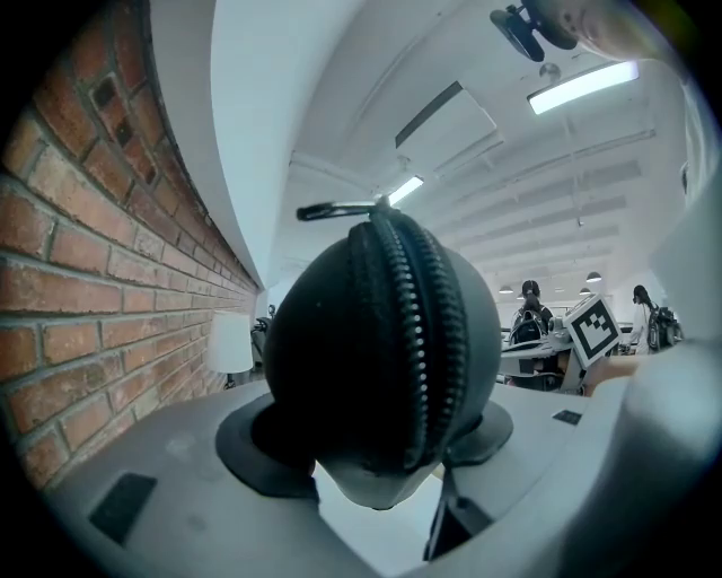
Query: Pick the nearer of the surface at (316,184) and the surface at (304,231).
Result: The surface at (316,184) and the surface at (304,231) differ in depth, and the closer of them is the surface at (316,184).
Query: Estimate how far from the lens the surface at (477,182) is. I need it in cm.
Result: The surface at (477,182) has a depth from the camera of 230 centimeters.
Query: Tell me the distance from the viewpoint to the surface at (454,228). I need it in cm.
Result: By my estimate, the surface at (454,228) is 386 centimeters from the camera.
Query: The surface at (329,173) is less than 100 centimeters from camera, true? (Y/N)
Result: N
Query: Are the camera and the surface at (307,259) separated by more than 700 centimeters? (Y/N)
Result: N
Query: Estimate depth: the surface at (306,133). I need it in cm.
Result: Along the camera's viewing axis, the surface at (306,133) is 151 centimeters out.
